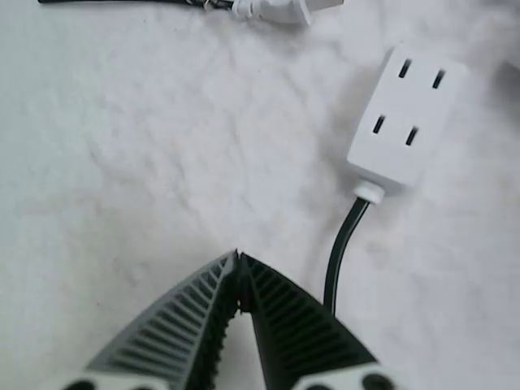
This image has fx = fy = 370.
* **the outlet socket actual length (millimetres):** 44
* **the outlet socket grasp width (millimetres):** 24
